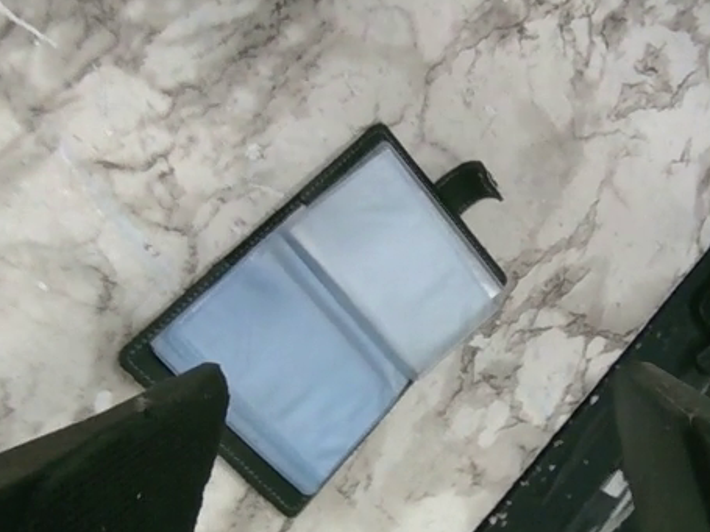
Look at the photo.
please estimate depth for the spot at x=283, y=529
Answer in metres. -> Estimated at 0.302 m.
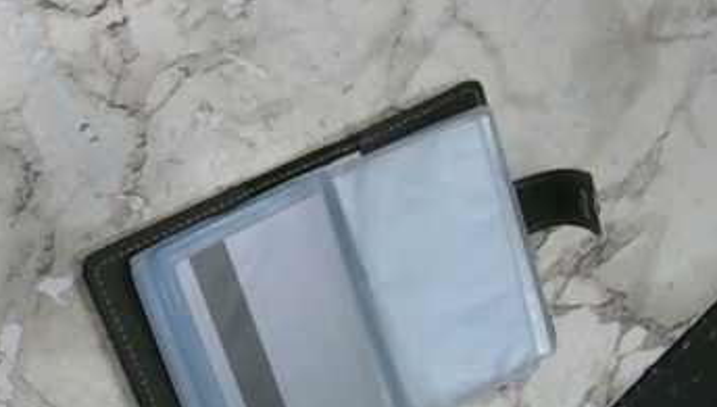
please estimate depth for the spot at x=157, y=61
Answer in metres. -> Estimated at 0.267 m.
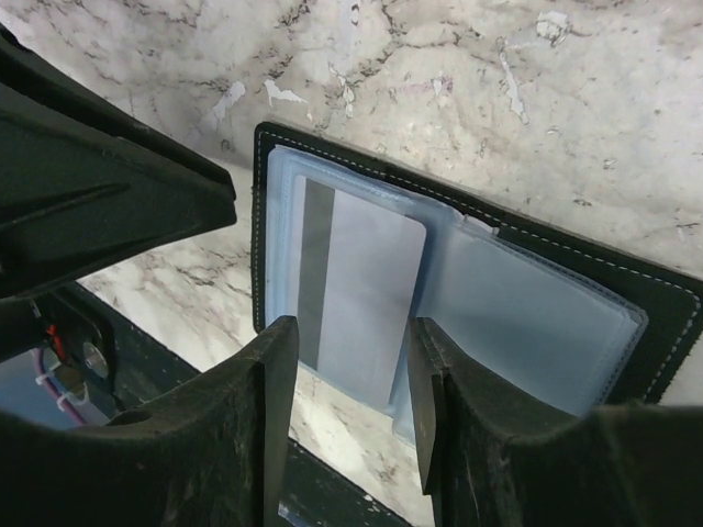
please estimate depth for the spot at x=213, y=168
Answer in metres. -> Estimated at 0.176 m.
